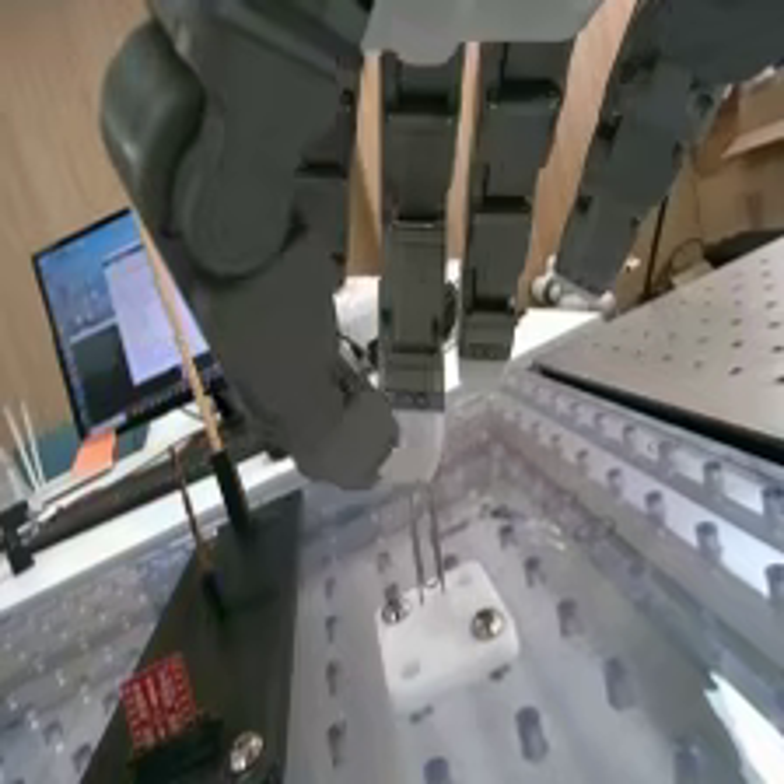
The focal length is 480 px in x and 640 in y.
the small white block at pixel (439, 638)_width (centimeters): 3.9
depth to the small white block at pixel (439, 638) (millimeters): 147
